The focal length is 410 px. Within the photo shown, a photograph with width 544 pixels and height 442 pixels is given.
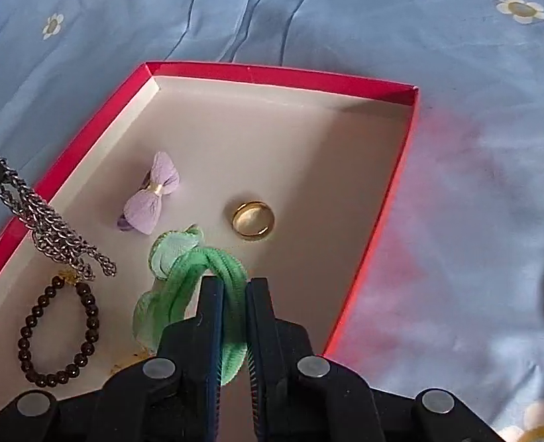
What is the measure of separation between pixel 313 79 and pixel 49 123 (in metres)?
0.269

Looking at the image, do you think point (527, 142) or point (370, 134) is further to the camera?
point (370, 134)

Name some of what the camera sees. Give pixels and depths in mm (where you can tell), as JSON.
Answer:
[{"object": "silver chain", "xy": [55, 228]}, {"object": "dark bead bracelet", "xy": [59, 335]}, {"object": "purple bow", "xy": [150, 195], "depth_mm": 227}, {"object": "red-rimmed box", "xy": [392, 165]}, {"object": "green hair tie", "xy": [191, 278]}]

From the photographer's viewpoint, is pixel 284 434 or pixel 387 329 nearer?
pixel 284 434

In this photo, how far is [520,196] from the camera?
18.6 centimetres

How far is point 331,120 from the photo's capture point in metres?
0.246

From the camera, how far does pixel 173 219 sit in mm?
236

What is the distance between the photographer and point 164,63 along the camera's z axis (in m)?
0.289

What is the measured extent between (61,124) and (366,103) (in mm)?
276

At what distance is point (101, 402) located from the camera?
0.068 m

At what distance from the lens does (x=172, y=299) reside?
0.121 metres

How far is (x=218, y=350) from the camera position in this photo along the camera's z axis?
3.56 inches

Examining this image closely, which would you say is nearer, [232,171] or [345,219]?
[345,219]

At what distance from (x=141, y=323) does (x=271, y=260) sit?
0.311 feet

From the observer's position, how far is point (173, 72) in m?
0.291

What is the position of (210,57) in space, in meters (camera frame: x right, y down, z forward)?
(-0.056, -0.152, 0.356)

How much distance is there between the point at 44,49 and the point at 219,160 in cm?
40.3

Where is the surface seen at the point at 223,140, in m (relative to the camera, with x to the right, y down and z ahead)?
(-0.031, -0.053, 0.262)
